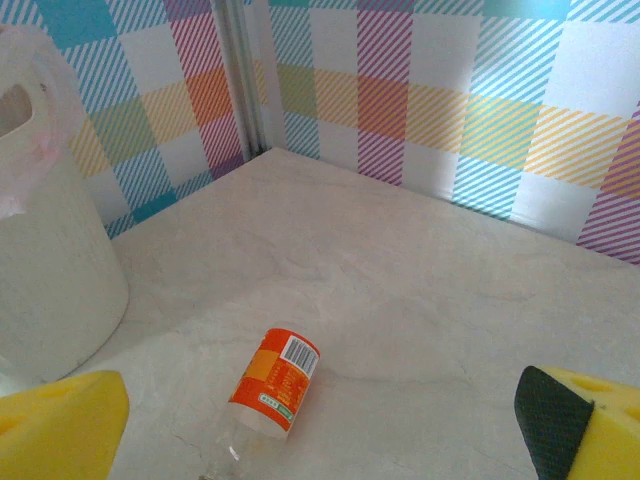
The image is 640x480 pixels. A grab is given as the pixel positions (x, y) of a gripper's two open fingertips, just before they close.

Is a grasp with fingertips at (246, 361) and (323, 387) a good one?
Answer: Yes

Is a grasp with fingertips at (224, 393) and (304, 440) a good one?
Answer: Yes

